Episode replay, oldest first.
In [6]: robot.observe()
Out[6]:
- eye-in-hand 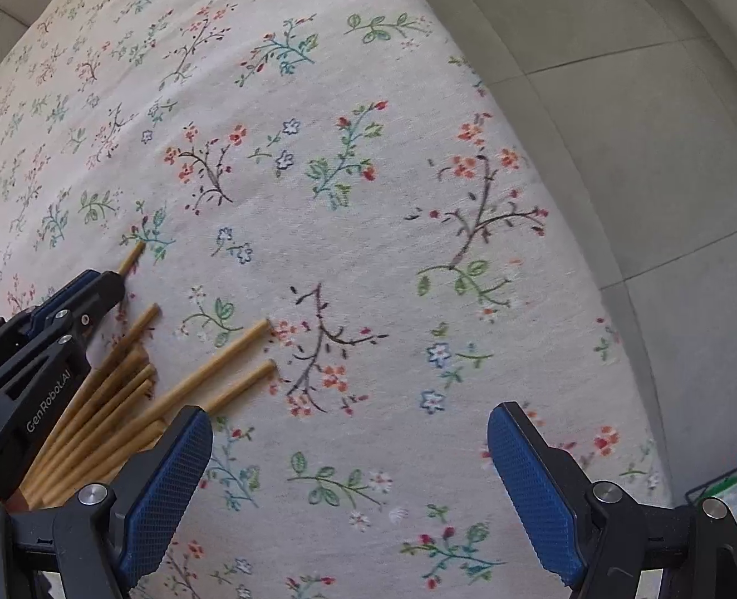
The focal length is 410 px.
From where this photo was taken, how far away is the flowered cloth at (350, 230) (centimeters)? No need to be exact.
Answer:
roughly 17 cm
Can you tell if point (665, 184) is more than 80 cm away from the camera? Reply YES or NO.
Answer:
NO
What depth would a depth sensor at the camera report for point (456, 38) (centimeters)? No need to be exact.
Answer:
roughly 50 cm
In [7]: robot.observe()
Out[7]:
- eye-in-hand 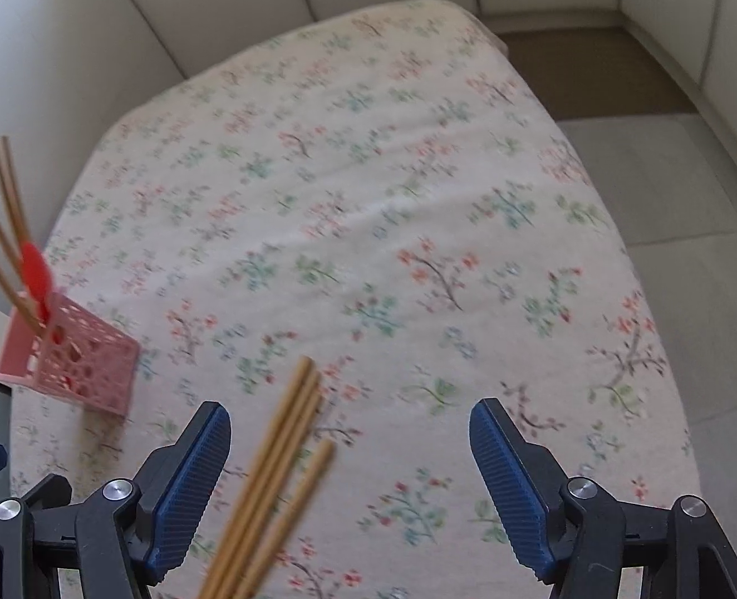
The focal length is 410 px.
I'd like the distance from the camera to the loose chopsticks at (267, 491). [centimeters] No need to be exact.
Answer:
roughly 24 cm
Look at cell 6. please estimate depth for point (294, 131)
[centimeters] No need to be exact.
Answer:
roughly 18 cm
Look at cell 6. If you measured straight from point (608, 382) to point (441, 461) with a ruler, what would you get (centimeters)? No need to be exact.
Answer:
roughly 7 cm
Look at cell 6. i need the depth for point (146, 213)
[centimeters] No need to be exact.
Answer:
roughly 20 cm
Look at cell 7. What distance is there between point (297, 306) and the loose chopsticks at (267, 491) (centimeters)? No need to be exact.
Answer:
roughly 13 cm
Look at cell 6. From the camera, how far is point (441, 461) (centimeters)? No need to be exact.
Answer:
roughly 15 cm
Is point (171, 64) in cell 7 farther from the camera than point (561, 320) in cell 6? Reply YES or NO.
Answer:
YES
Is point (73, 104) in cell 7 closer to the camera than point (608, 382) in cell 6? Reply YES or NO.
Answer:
NO
